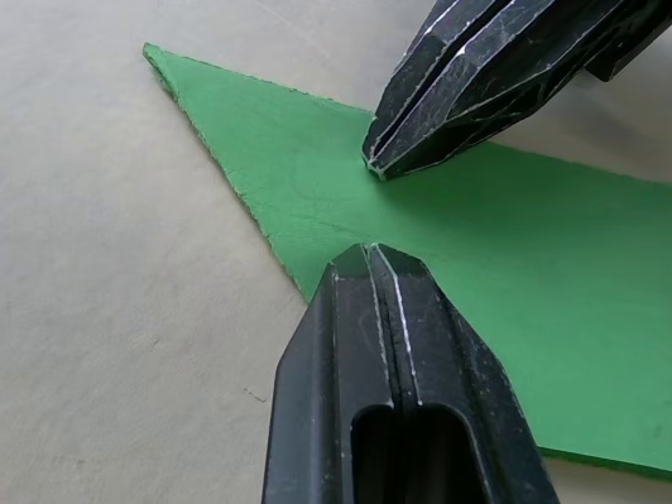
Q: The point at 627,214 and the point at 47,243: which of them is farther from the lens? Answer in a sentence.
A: It's the point at 627,214.
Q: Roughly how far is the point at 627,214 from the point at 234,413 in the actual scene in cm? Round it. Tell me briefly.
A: About 10 cm.
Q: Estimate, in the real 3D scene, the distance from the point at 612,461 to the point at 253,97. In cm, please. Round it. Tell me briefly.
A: 11 cm
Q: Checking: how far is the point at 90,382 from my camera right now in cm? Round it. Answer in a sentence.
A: It's about 9 cm away.
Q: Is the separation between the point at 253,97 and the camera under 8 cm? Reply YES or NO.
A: NO
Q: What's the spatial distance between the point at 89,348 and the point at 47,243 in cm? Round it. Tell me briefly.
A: About 2 cm.
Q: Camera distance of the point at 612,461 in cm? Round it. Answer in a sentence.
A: The point at 612,461 sits about 9 cm away.
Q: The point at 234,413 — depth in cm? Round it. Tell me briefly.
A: Roughly 9 cm from the viewpoint.
